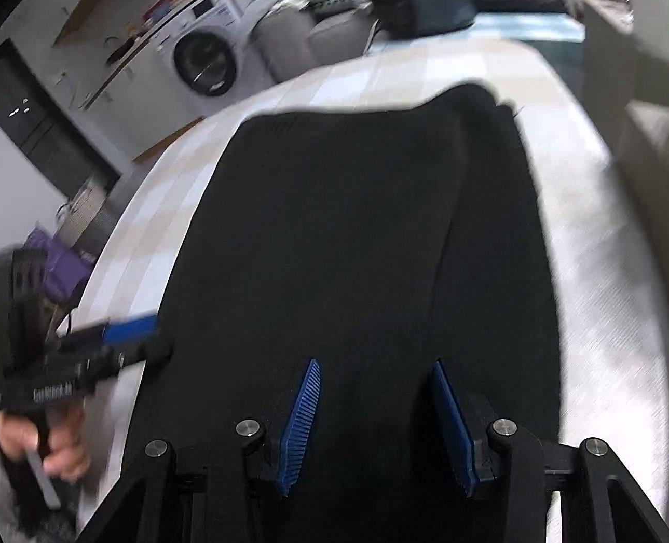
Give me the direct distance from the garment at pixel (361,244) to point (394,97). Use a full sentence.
distance from the garment at pixel (361,244) to point (394,97) is roughly 9.0 inches

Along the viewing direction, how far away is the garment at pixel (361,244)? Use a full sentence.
The distance from the camera to the garment at pixel (361,244) is 7.3 inches.

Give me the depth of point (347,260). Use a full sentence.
The z-distance from the camera to point (347,260) is 7.2 inches.

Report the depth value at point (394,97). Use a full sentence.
The distance from the camera to point (394,97) is 12.4 inches.

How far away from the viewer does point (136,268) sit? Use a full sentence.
In camera coordinates, point (136,268) has a depth of 14.0 inches.

